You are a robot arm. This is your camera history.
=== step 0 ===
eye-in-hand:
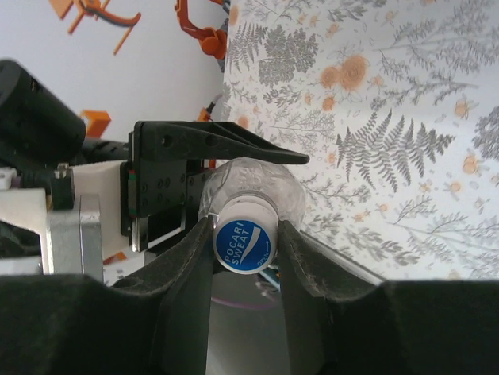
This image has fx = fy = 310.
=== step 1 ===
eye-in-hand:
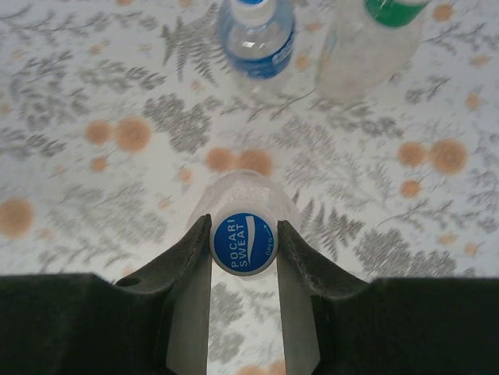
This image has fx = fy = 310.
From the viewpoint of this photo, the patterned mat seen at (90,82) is 367 millimeters away.
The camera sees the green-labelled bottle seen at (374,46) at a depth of 228 millimeters.
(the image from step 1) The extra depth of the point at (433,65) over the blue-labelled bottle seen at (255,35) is 121 millimeters.
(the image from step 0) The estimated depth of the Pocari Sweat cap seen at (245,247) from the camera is 105 millimeters.
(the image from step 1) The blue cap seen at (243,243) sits 125 millimeters from the camera.
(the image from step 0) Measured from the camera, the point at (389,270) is 395 millimeters away.
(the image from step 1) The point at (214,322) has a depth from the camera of 354 millimeters.
